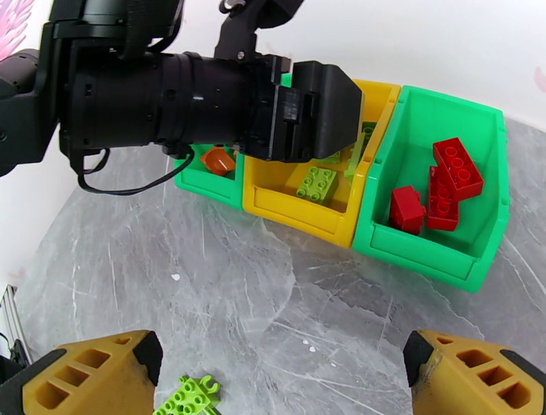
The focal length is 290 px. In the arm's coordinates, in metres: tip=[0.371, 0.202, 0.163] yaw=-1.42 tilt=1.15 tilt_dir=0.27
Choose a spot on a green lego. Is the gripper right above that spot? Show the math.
Green lego: pixel (317, 188)
Spot straight below the gripper: (331, 375)
Error right in the picture ~ 0.005 m (measured in the arm's xy plane; from this camera angle, the point appears left of the landing spot)
Error up in the picture ~ 0.180 m
Picture right, in the arm's axes = (cos(yaw), sin(yaw)) = (cos(-1.42), sin(-1.42)) = (0.150, -0.989)
Picture up, in the arm's axes = (-sin(yaw), cos(yaw)) = (0.989, 0.150)
Move = error right * picture right + error up * picture up = 0.005 * (0.150, -0.989) + 0.180 * (0.989, 0.150) = (0.179, 0.022) m
Goal = tip + move = (0.371, 0.202) + (0.179, 0.022) = (0.550, 0.224) m
Length of the move = sqrt(0.179**2 + 0.022**2) = 0.180 m
Lined up (within 0.02 m)? 0.180 >= 0.02, so no
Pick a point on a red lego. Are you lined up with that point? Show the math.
Red lego: pixel (461, 175)
Spot straight below the gripper: (331, 375)
Error right in the picture ~ 0.149 m
Error up in the picture ~ 0.147 m
Picture right, in the arm's axes = (cos(yaw), sin(yaw)) = (cos(-1.42), sin(-1.42)) = (0.150, -0.989)
Picture up, in the arm's axes = (-sin(yaw), cos(yaw)) = (0.989, 0.150)
Move = error right * picture right + error up * picture up = 0.149 * (0.150, -0.989) + 0.147 * (0.989, 0.150) = (0.168, -0.125) m
Goal = tip + move = (0.371, 0.202) + (0.168, -0.125) = (0.539, 0.077) m
Length of the move = sqrt(0.168**2 + (-0.125)**2) = 0.209 m
Lined up (within 0.02 m)? 0.209 >= 0.02, so no
